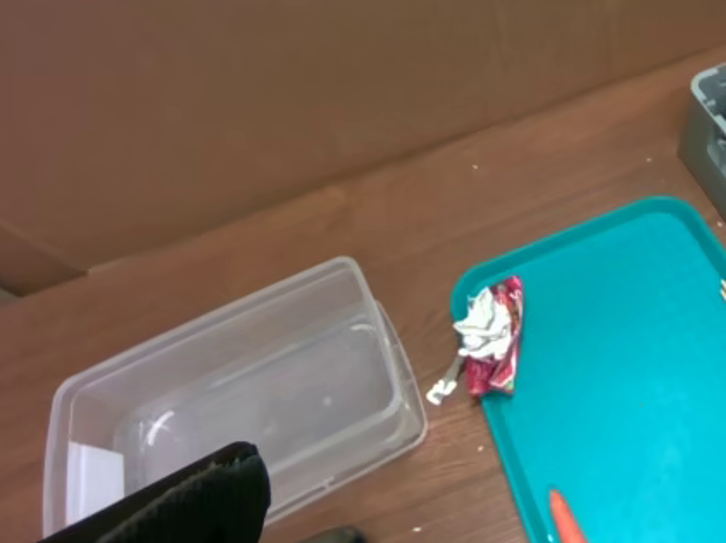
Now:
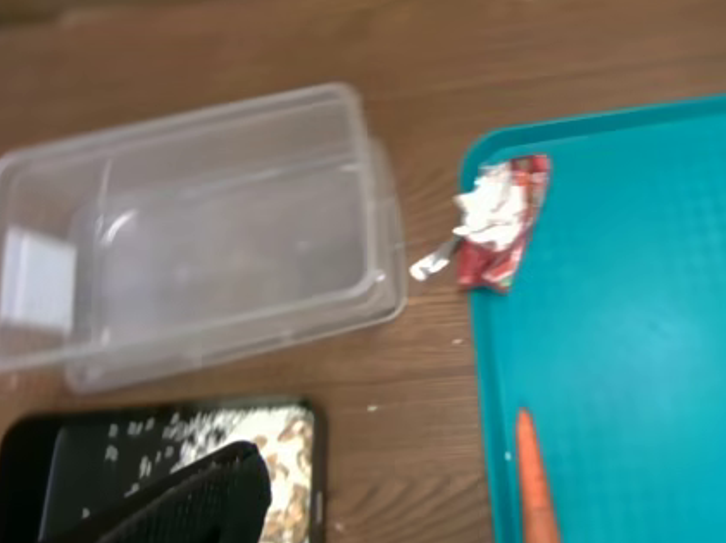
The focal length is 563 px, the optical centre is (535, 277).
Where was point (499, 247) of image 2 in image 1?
[497, 357]
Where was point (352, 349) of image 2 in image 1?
[388, 480]
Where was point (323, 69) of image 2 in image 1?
[319, 257]
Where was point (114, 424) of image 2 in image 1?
out of view
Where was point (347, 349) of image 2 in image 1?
[383, 481]
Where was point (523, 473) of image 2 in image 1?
out of view
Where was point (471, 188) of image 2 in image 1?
[464, 316]
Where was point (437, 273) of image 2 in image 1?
[449, 394]
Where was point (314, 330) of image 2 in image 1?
[351, 471]
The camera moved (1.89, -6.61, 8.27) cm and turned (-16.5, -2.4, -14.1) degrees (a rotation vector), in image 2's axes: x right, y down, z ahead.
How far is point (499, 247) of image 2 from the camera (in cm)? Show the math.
Same point in image 1: (497, 357)
Lens distortion: small
With the camera's turn undone = (497, 357) rotated by (16.5, 2.4, 14.1) degrees = (522, 187)
Shift in y = 187 − 247 = -60 px
Pixels from centre = 187 − 277 = -90 px
Depth = (focal length × move down − pixels from centre × move ahead) ÷ shift = (563 × (-6.61) − (-90) × 8.27) ÷ (-60) = (-3721.43 − (-744.3)) ÷ (-60) = -2977.13 ÷ (-60) = 49.6 cm
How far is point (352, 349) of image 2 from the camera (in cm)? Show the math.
Same point in image 1: (388, 480)
Lens distortion: small
With the camera's turn undone = (388, 480) rotated by (16.5, 2.4, 14.1) degrees = (396, 274)
Shift in y = 274 − 349 = -75 px
Pixels from centre = 274 − 277 = -3 px
Depth = (focal length × move down − pixels from centre × move ahead) ÷ shift = (563 × (-6.61) − (-3) × 8.27) ÷ (-75) = (-3721.43 − (-24.81)) ÷ (-75) = -3696.62 ÷ (-75) = 49.3 cm
